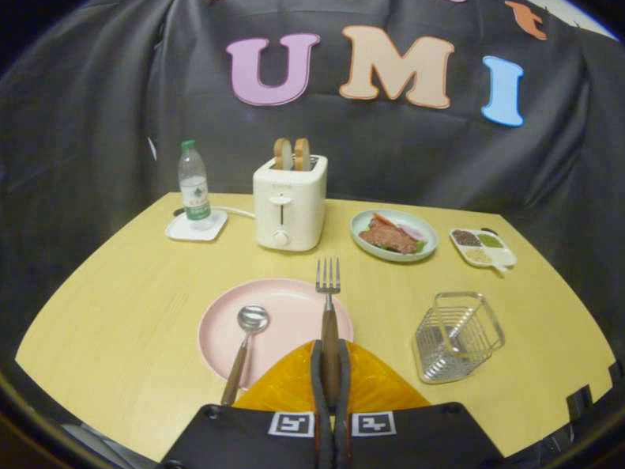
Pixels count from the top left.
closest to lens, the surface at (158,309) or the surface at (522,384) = surface at (522,384)
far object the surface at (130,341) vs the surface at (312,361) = surface at (130,341)
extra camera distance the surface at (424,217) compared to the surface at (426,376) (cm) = 46.5
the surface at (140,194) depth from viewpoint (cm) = 79.7
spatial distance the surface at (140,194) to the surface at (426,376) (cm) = 102.2
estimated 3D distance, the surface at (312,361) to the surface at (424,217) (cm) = 69.7
